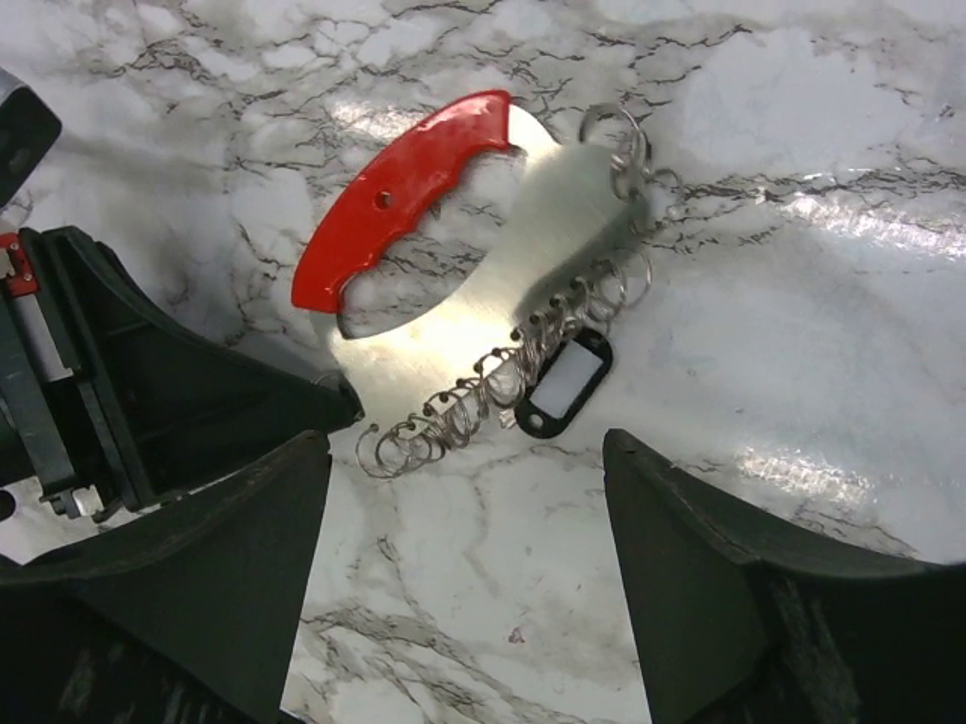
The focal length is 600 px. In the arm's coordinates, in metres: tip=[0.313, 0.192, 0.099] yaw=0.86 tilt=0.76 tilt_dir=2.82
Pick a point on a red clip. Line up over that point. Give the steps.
Red clip: pixel (21, 282)
Where the gripper would land: (544, 378)
Gap right in the image: about -0.147 m
Gap up in the image: about 0.039 m
Image right, in the arm's axes = (cos(yaw), sin(yaw)) = (cos(0.86), sin(0.86)) = (0.652, 0.758)
Image up, in the arm's axes = (-sin(yaw), cos(yaw)) = (-0.758, 0.652)
Move = gap right * image right + gap up * image up = -0.147 * (0.652, 0.758) + 0.039 * (-0.758, 0.652) = (-0.125, -0.086) m
Target = tip + move = (0.313, 0.192) + (-0.125, -0.086) = (0.188, 0.106) m
Length of the move = sqrt((-0.125)^2 + (-0.086)^2) = 0.152 m
Lined up before the move (within 0.02 m)? 0.152 >= 0.02, so no
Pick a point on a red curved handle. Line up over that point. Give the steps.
Red curved handle: pixel (387, 199)
Where the gripper would land: (544, 378)
Gap right in the image: about -0.062 m
Gap up in the image: about 0.068 m
Image right, in the arm's axes = (cos(yaw), sin(yaw)) = (cos(0.86), sin(0.86)) = (0.652, 0.758)
Image up, in the arm's axes = (-sin(yaw), cos(yaw)) = (-0.758, 0.652)
Move = gap right * image right + gap up * image up = -0.062 * (0.652, 0.758) + 0.068 * (-0.758, 0.652) = (-0.092, -0.003) m
Target = tip + move = (0.313, 0.192) + (-0.092, -0.003) = (0.221, 0.189) m
Length of the move = sqrt((-0.092)^2 + (-0.003)^2) = 0.092 m
Lined up before the move (within 0.02 m)? 0.092 >= 0.02, so no
